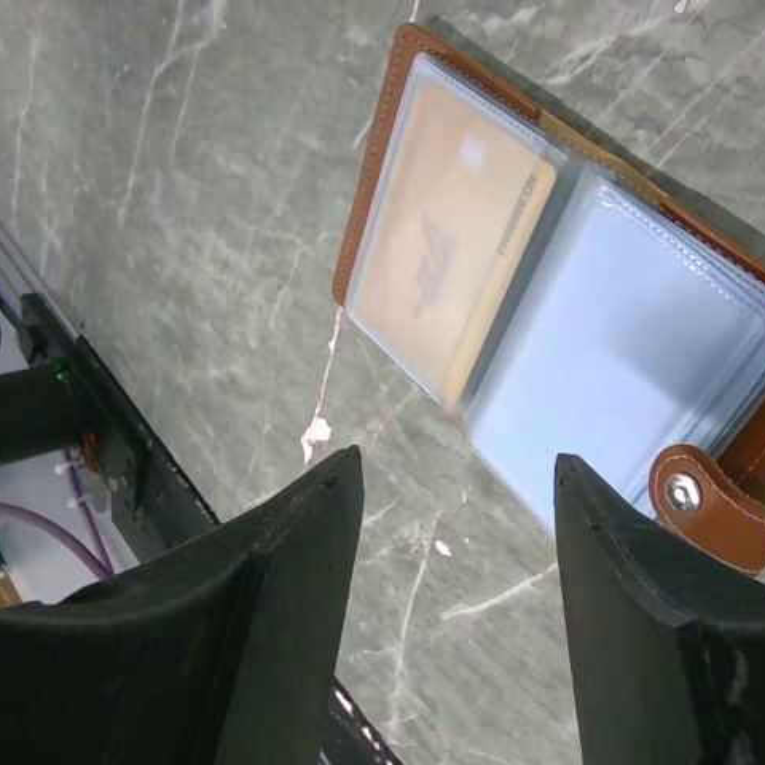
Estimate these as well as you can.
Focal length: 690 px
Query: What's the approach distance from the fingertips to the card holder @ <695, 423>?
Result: About 0.017 meters.
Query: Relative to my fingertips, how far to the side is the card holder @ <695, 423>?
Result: From here, 0.057 meters to the right.
